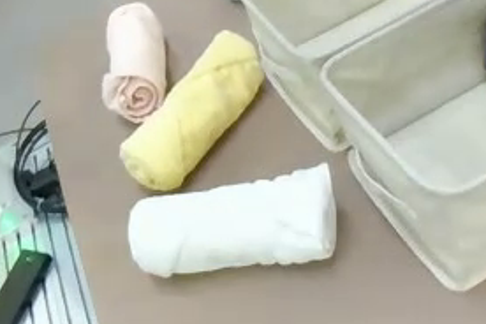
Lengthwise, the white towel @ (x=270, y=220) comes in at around 21.2 cm.
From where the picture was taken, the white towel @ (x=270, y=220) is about 60.8 cm away.
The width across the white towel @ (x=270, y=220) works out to 7.9 cm.
